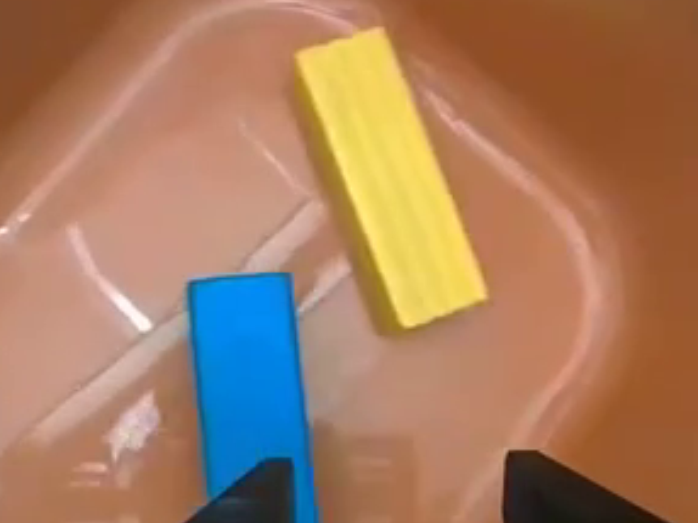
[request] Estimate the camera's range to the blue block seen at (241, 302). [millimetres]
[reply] 182 mm.
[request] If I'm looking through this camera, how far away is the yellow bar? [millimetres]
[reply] 191 mm.
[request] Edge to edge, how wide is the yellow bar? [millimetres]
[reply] 26 mm.
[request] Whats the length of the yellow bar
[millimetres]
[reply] 71 mm.
